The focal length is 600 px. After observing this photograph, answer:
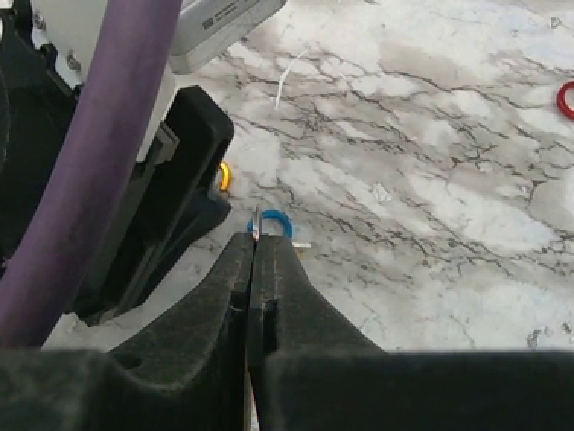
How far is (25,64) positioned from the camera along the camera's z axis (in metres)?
0.186

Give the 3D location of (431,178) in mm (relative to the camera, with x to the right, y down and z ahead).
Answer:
(74, -19, 306)

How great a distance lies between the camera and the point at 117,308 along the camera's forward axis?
0.232m

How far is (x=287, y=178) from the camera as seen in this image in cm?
30.9

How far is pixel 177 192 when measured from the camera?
199 mm

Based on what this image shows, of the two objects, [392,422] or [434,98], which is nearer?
[392,422]

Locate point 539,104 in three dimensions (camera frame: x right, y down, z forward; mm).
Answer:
(135, -60, 317)

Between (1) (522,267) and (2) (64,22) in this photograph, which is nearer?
(2) (64,22)

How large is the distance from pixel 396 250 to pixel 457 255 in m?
0.030

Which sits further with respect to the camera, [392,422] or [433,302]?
[433,302]

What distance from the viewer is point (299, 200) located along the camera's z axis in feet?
1.001

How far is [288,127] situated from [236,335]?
0.783ft

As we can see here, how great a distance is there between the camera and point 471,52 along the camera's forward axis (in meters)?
0.327

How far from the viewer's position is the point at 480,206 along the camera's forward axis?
0.301 meters

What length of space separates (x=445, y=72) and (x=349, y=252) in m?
0.115

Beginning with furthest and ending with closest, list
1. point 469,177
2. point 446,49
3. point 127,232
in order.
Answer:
point 446,49 > point 469,177 > point 127,232

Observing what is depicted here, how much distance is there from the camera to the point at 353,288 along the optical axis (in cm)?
29.1

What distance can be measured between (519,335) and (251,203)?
0.143 m

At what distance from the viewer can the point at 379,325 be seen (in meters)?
0.286

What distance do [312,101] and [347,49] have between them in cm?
3.8

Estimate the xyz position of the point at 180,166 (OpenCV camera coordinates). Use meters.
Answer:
(-0.035, -0.016, 0.194)

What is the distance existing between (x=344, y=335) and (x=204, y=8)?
3.46 inches

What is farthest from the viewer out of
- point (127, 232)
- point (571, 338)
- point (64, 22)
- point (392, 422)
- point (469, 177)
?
point (469, 177)
